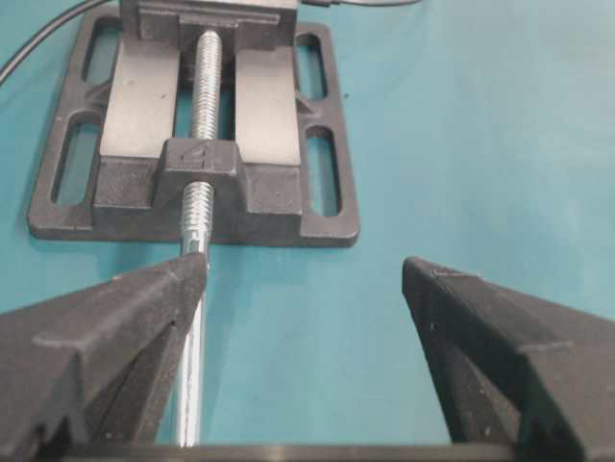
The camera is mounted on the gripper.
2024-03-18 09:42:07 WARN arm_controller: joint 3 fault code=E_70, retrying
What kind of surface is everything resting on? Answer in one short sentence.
It's a plain, smooth blue-green surface.
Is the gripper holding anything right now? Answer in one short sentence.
No, the gripper's jaws are open with nothing held between them.
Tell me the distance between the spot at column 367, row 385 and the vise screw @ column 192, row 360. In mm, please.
80 mm
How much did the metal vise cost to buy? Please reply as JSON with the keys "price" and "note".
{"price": null, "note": "The photo can't show what the vise cost."}
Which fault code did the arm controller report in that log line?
Fault code E_70
